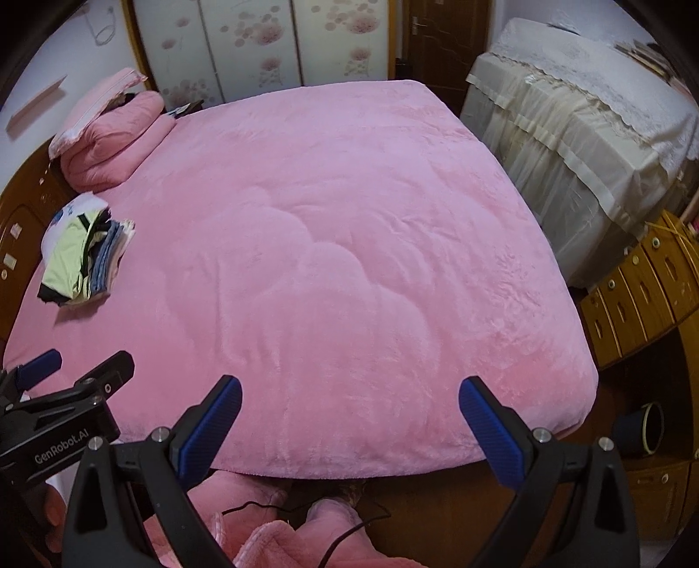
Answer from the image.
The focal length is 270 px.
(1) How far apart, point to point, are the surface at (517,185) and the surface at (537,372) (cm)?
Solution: around 152.2 centimeters
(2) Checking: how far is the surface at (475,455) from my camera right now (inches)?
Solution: around 14.7 inches
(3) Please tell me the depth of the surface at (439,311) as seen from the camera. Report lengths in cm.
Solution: around 47.3 centimeters
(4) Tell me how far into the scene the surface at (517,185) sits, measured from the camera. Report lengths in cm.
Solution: around 137.3 centimeters
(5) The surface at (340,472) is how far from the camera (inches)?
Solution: around 15.1 inches
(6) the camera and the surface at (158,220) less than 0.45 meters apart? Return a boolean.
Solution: false
